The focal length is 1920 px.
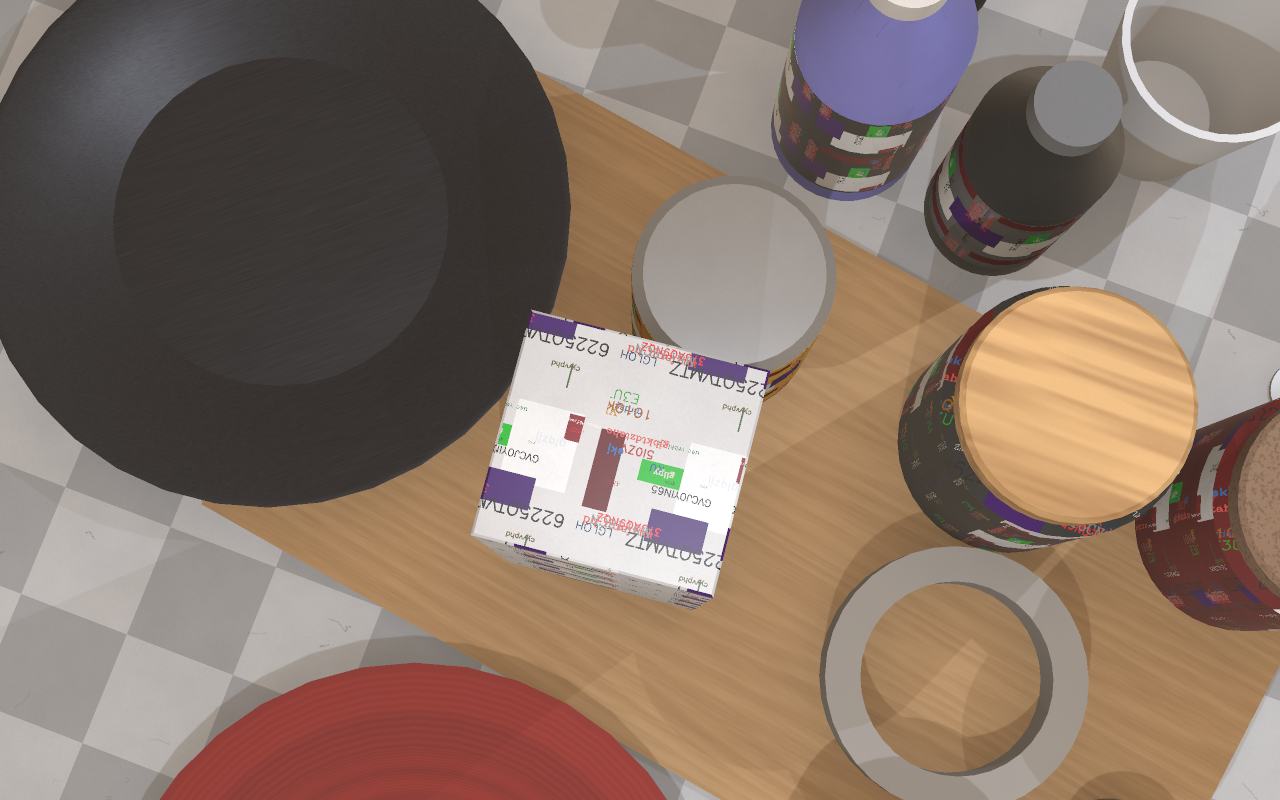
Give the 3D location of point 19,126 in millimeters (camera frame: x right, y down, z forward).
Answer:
(-254, -112, 788)

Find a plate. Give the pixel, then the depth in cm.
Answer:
[275, 235], 79.9 cm

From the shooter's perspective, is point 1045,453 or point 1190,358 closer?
point 1045,453

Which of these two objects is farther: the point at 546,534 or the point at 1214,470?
the point at 1214,470

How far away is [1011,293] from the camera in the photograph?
2.636 ft

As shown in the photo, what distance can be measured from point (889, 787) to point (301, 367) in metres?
0.291

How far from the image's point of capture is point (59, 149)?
79.4 cm

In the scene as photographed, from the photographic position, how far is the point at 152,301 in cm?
79.5

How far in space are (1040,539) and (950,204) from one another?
5.56 inches

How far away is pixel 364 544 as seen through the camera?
2.580 ft

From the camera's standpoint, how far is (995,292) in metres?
0.803

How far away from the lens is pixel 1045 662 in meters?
0.769

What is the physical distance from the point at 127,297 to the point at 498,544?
26.4cm

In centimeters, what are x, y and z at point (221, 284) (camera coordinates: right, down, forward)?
(-17.3, -4.8, 79.6)

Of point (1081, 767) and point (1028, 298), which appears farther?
point (1081, 767)

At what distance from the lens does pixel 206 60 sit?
2.645 feet

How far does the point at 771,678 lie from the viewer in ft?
2.560

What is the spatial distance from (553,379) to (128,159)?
29.4 cm
